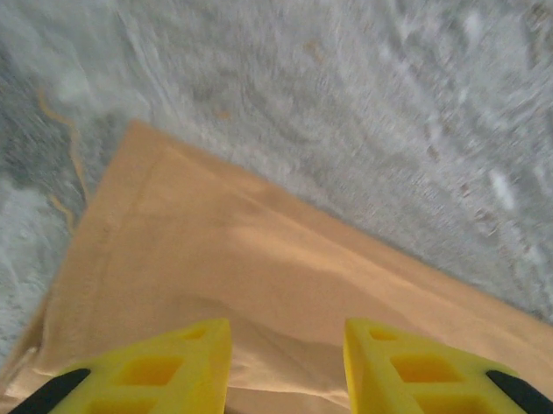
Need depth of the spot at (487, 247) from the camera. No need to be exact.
9 inches
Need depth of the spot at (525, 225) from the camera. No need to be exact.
9 inches
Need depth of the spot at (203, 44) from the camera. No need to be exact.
7 inches
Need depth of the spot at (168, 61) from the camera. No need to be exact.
6 inches
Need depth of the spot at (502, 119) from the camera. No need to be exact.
9 inches
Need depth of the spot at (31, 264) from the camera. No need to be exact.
6 inches
